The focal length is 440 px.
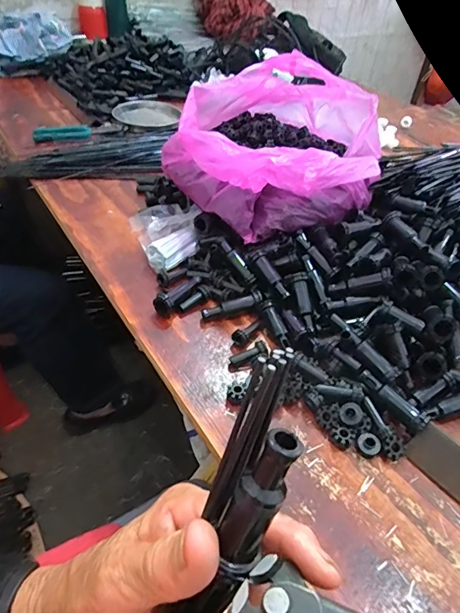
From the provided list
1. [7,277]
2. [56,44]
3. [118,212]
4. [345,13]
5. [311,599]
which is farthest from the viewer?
[345,13]

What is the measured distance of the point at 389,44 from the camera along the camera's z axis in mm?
1877

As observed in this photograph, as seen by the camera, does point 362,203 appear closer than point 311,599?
No

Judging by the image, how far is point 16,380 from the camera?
128.7 centimetres

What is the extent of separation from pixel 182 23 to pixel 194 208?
0.989 metres

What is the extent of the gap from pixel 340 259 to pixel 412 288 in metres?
0.082

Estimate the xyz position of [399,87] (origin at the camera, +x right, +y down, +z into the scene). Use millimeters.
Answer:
(793, -1024, 2048)

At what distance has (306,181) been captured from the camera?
18.49 inches

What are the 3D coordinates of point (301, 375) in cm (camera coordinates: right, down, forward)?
(6.7, 6.4, 41.0)

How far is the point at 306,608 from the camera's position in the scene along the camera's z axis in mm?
160

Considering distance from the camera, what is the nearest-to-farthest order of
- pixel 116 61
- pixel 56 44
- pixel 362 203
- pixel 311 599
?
pixel 311 599, pixel 362 203, pixel 116 61, pixel 56 44

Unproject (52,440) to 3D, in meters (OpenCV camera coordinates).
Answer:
(-0.452, 0.342, 1.119)

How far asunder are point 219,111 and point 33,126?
0.462 meters

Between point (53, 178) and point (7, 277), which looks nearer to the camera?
point (53, 178)

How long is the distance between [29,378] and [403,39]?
199.6 centimetres

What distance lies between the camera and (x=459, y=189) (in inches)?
22.44

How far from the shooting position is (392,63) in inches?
76.60

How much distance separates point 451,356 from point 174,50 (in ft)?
3.207

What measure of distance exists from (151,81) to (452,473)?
93.3 cm

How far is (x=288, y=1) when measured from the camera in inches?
62.39

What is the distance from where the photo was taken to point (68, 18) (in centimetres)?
132.1

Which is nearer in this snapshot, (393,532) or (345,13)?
(393,532)

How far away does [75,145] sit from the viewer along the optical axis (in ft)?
2.484
